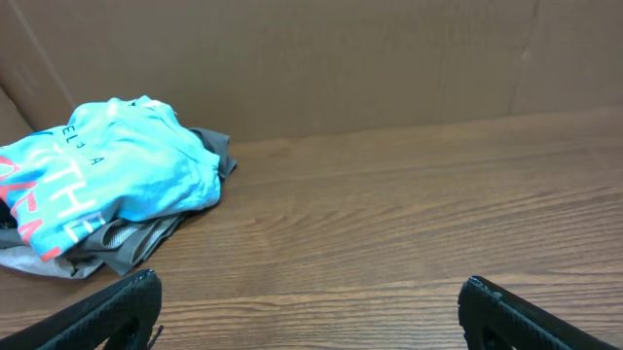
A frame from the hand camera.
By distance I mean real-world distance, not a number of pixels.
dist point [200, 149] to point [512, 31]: 53.3 centimeters
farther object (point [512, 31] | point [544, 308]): Point [512, 31]
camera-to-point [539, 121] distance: 55.6 centimeters
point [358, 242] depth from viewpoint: 35.0 centimeters
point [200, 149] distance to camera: 43.0 centimeters
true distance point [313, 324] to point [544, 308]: 19.2 centimeters
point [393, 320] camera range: 26.6 centimeters
